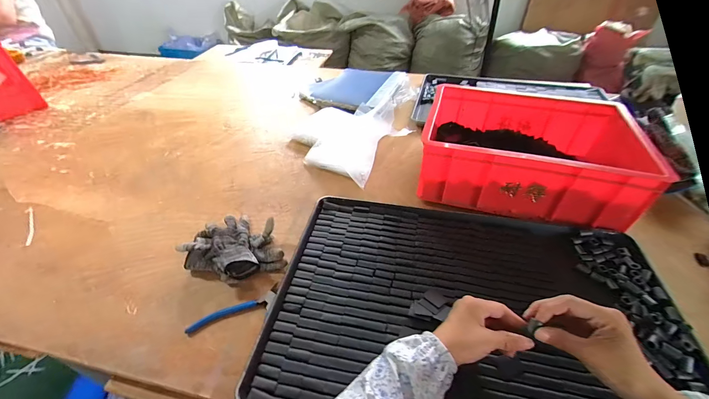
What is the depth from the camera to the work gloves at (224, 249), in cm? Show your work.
Edges: (176, 248), (274, 221)
Actual span parallel to the image plane ≈ 18.6 cm
Span in the image = √((274 - 176)² + (248 - 221)²) = 102 px
Focal length ≈ 310 px
Depth = focal length · actual span / span in the image = 310 · 18.6 / 102 = 56.5 cm
